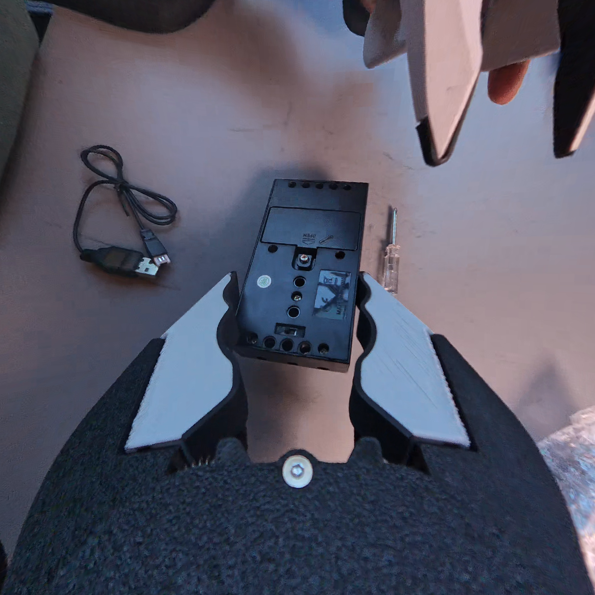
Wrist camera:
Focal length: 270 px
Question: Which one is more in the foreground, the point at (569,344) or the point at (142,440)?
Answer: point at (142,440)

Question: farther from camera: the point at (102,124) or the point at (254,339)?
Answer: point at (102,124)

Question: Would the point at (317,149) be more than 0.08 metres from the camera in this shot?
Answer: yes

